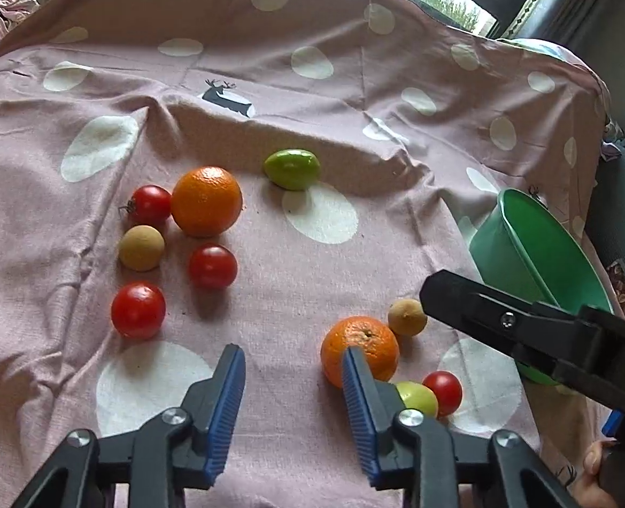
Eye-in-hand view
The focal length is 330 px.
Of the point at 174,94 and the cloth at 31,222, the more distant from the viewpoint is the point at 174,94.
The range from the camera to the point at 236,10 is 41cm.
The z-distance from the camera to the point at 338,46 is 46cm.
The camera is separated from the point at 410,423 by 7cm.
